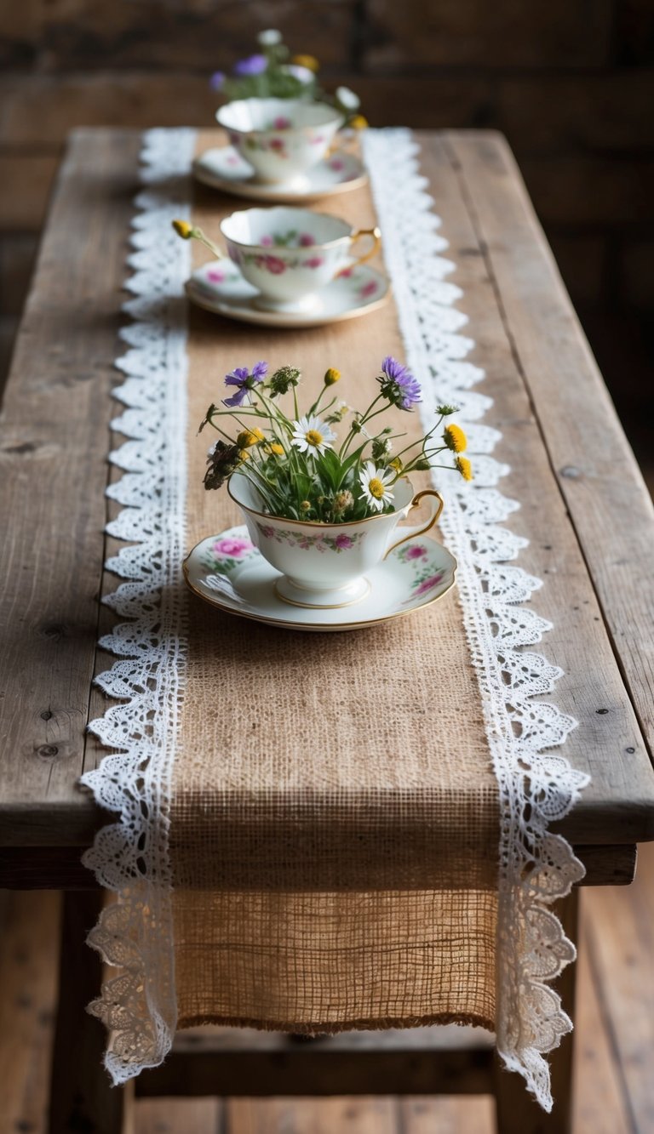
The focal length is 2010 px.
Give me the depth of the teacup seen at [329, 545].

The depth is 44.3 in.

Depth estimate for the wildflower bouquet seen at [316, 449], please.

45.0 in, roughly.

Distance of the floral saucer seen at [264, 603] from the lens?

Approximately 45.8 in.

